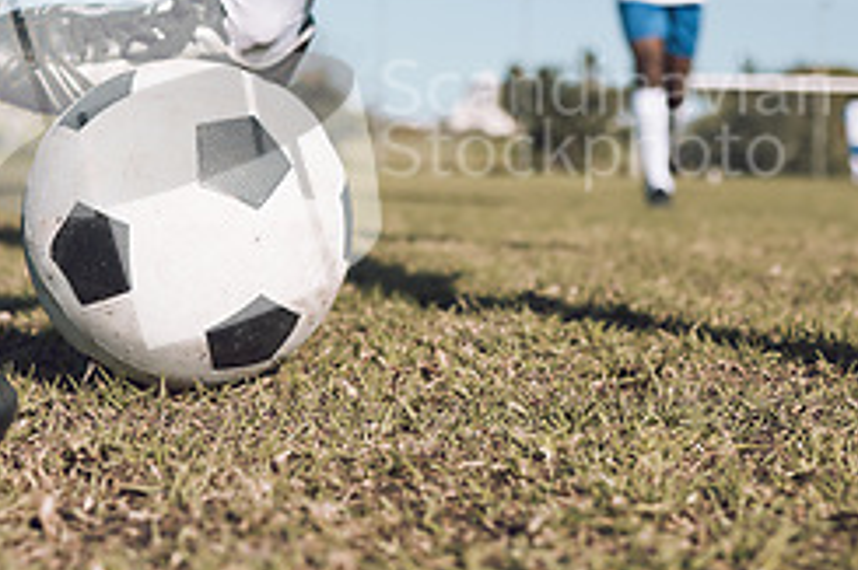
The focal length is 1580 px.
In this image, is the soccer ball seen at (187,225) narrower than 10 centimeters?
Nope
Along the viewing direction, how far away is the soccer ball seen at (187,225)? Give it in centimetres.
Approx. 100.8 centimeters
